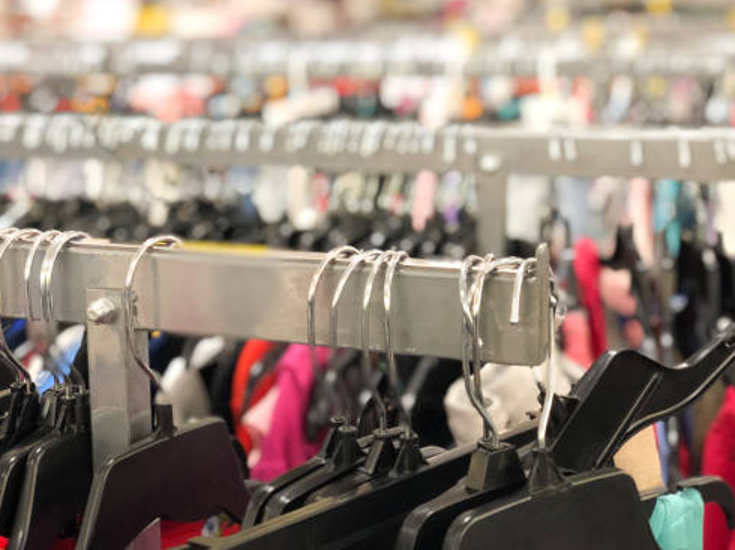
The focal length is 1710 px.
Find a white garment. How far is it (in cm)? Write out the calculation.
Location: (503, 397)
Edge pixels: (449, 420), (578, 366)
Apparent size = sqrt((578 - 449)^2 + (420 - 366)^2) = 140 px
Real size: about 14.5 cm
Depth = focal length * real size / apparent size = 1710 * 14.5 / 140 = 177.1 cm
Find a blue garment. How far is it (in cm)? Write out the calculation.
Location: (678, 522)
Edge pixels: (678, 549), (680, 490)
Apparent size = sqrt((680 - 678)^2 + (549 - 490)^2) = 59 px
Real size: about 5.2 cm
Depth = focal length * real size / apparent size = 1710 * 5.2 / 59 = 150.7 cm
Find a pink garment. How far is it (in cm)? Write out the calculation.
Location: (290, 415)
Edge pixels: (270, 480), (305, 346)
Apparent size = sqrt((305 - 270)^2 + (480 - 346)^2) = 138 px
Real size: about 14.7 cm
Depth = focal length * real size / apparent size = 1710 * 14.7 / 138 = 182.2 cm
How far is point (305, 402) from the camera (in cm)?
183.5
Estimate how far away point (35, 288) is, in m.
1.485
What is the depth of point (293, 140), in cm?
221.7
